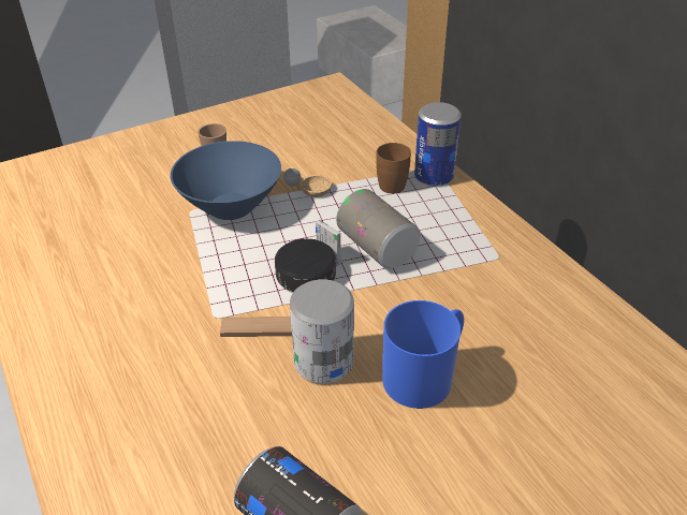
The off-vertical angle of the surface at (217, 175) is 39°.
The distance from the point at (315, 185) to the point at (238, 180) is 0.124 m.
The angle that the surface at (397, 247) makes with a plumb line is 0°.
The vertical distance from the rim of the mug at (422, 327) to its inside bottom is 0.086 m.
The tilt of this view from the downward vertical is 49°.
